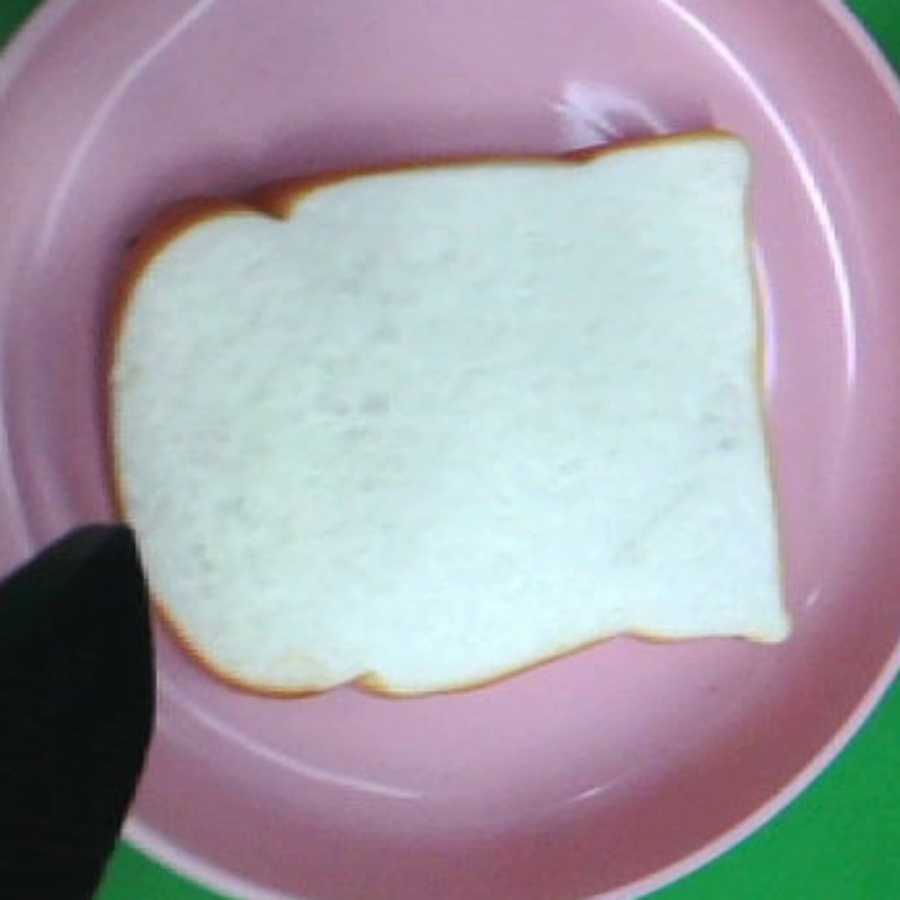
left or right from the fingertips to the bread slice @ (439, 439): left
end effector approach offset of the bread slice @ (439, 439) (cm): 11.0
